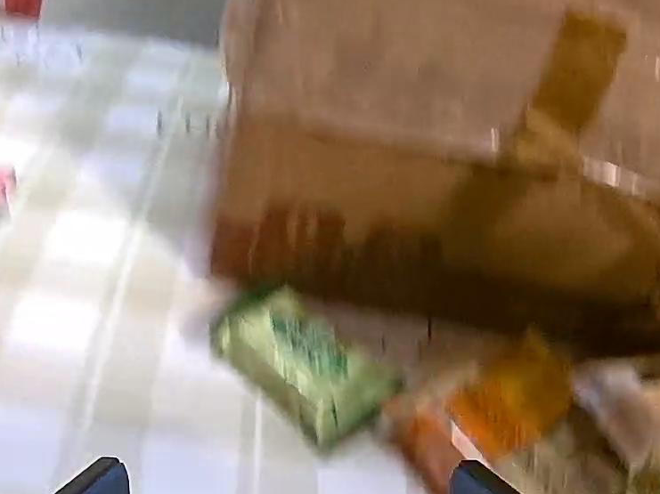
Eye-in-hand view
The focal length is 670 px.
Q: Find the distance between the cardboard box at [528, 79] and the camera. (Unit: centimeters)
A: 22.1 centimeters
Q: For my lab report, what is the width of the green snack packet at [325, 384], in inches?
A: 1.5 inches
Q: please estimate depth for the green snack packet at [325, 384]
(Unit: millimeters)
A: 251 millimeters
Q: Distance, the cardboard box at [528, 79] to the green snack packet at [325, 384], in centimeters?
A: 13.8 centimeters
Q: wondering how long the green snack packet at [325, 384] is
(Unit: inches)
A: 2.9 inches
